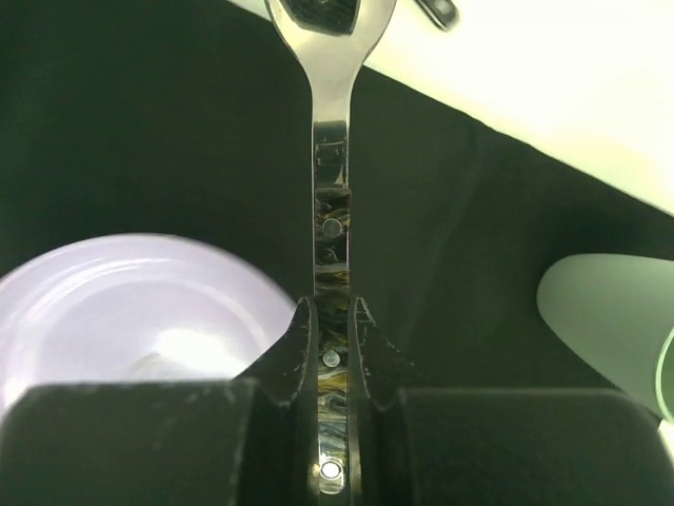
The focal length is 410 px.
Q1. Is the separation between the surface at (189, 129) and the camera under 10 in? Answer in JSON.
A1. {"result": true}

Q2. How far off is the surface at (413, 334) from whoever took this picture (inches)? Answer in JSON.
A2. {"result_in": 10.4}

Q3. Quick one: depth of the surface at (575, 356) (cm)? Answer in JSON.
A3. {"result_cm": 28.4}

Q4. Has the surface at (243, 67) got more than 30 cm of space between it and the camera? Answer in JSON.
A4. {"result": false}

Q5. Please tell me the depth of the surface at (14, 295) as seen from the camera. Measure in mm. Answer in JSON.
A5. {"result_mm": 204}

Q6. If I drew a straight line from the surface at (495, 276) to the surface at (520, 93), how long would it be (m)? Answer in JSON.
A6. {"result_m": 0.112}

